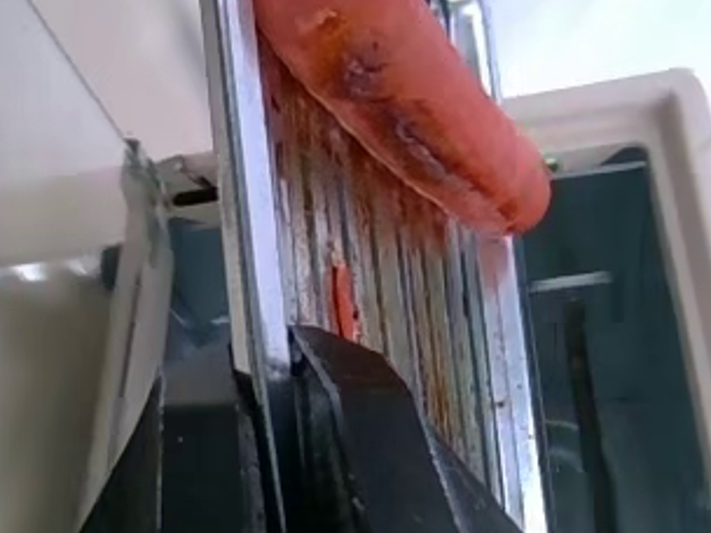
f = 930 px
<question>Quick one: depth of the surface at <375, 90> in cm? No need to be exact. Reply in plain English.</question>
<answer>The estimated depth of the surface at <375, 90> from the camera is 12 cm.</answer>
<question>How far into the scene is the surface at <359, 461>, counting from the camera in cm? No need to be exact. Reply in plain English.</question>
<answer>The distance from the camera to the surface at <359, 461> is 7 cm.</answer>
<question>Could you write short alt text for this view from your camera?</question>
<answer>Close-up of a browned sausage on a ridged metal surface above black gripper jaws.</answer>
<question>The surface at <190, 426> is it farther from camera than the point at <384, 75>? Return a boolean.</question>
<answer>false</answer>
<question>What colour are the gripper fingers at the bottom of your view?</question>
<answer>Black</answer>
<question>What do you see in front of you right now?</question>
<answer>A browned sausage rests on a stained, ridged metal tray, with black gripper fingers below it and pale-rimmed dark compartments behind.</answer>
